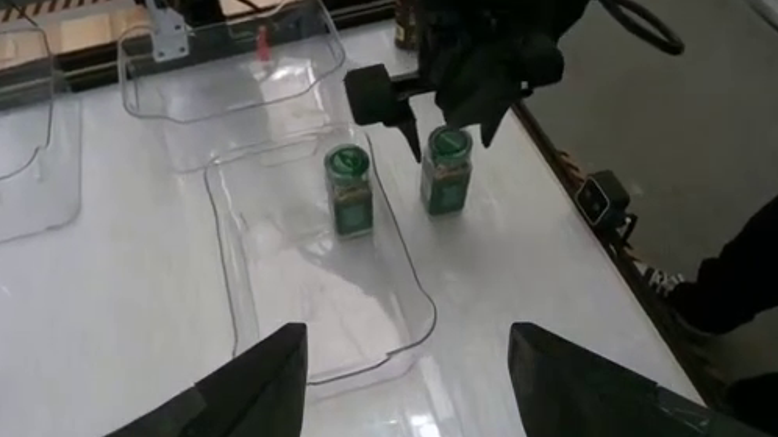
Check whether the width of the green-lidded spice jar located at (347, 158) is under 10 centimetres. yes
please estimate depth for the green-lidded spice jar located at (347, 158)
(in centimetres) 49.6 centimetres.
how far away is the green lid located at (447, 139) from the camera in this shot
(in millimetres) Depth: 507 millimetres.
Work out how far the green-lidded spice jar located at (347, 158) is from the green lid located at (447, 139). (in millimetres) Best guess: 103 millimetres.
